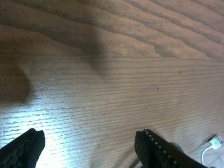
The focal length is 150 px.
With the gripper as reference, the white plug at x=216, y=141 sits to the right.
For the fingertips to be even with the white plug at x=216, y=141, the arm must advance 0.127 meters.
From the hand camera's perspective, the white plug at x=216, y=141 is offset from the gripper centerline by 0.138 meters down.
